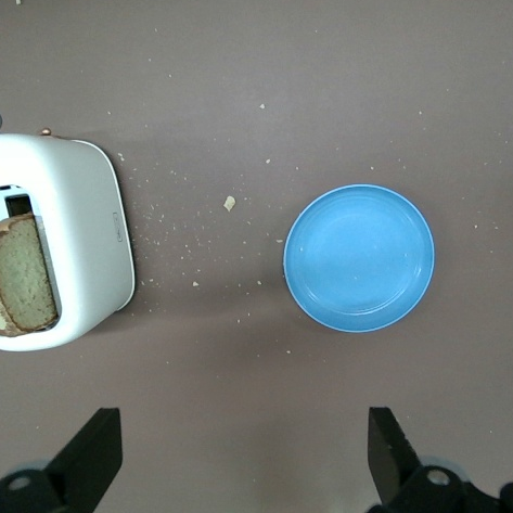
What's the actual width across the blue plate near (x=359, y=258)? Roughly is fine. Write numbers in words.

Twenty centimetres

